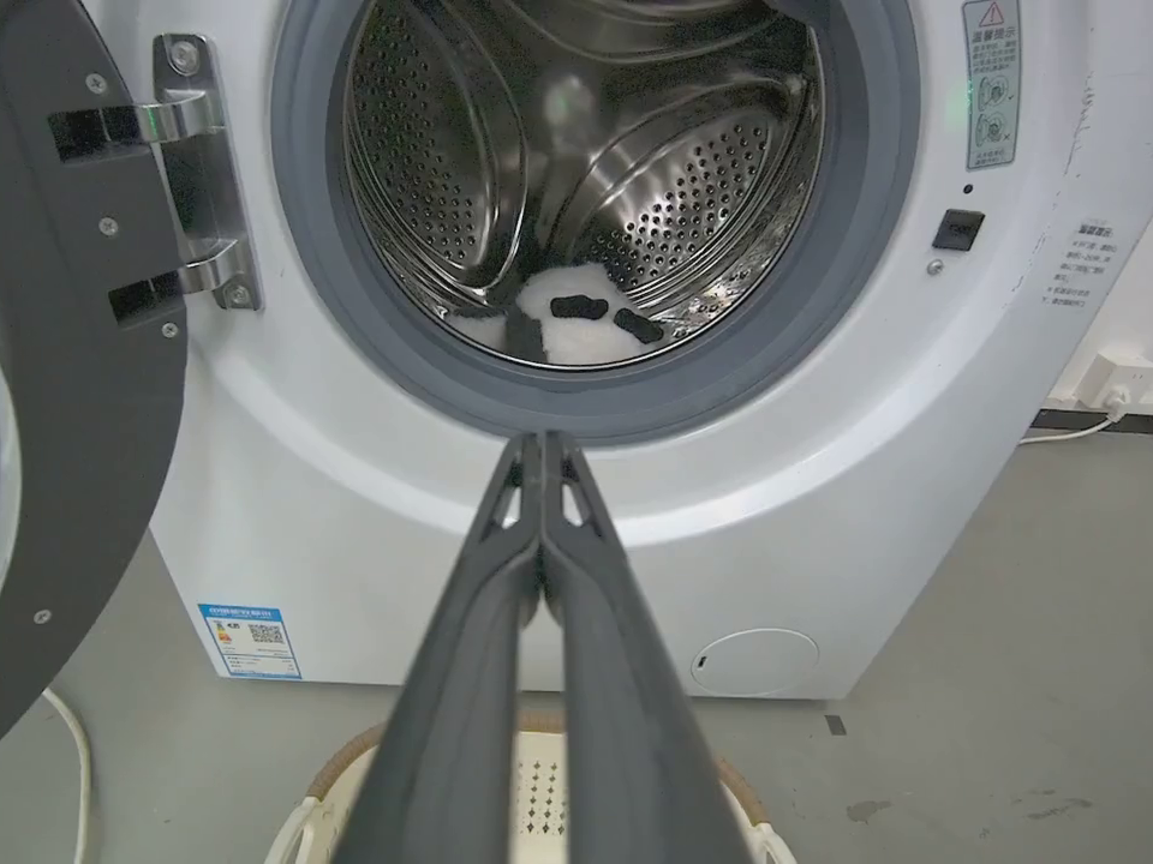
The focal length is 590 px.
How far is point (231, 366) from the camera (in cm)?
36.5
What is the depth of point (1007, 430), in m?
0.38
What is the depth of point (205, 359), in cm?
35.5
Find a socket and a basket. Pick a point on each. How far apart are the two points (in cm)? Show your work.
Socket: pixel (1122, 370), depth ≈ 93.5 cm
Basket: pixel (316, 820), depth ≈ 36.5 cm
Offset in the image plane ≈ 115.5 cm
Depth offset = 93.5 - 36.5 = 57.0 cm
Total distance = √(offset in the image plane² + depth offset²) = √(115.5² + 57.0²) = 128.8 cm
